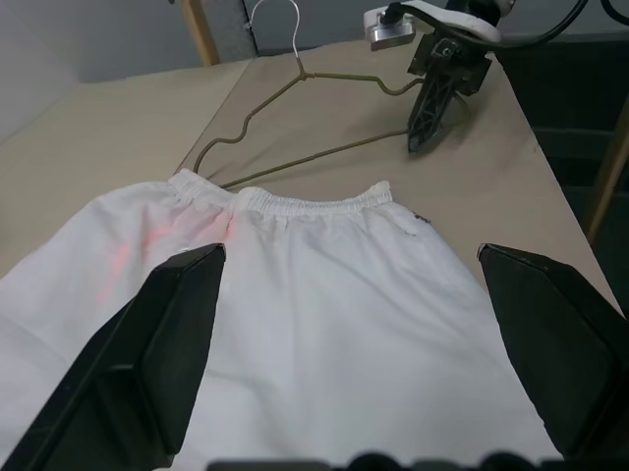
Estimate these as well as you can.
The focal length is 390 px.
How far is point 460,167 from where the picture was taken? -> About 35.9 cm
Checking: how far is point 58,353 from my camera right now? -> About 28.8 cm
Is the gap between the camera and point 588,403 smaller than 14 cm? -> Yes
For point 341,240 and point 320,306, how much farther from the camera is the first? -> About 4.0 cm
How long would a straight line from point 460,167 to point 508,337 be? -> About 29.7 cm
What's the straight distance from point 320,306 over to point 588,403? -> About 19.9 cm
